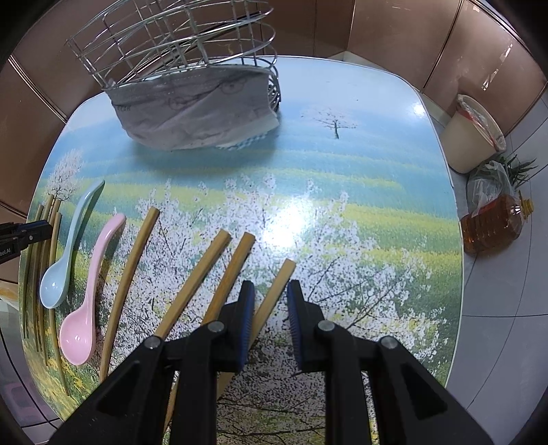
From the camera, how far is pixel (154, 320)? [centimetres]

12.8 centimetres

What's the distance from my viewpoint to pixel (307, 236)? [centimetres]

13.8 centimetres

How far away from the viewer does pixel (248, 221) sit? [centimetres]

14.4 centimetres

Along the viewing direction, how far away is pixel (178, 233)? [centimetres]

14.4 centimetres

What is the distance between pixel (173, 318) and pixel (325, 194), measured point to point? [centimetres]

13.8 centimetres

I'd like the distance from the camera to pixel (325, 194). [centimetres]

14.5 centimetres

What's the camera depth reading for pixel (108, 242)? [centimetres]

13.6 centimetres

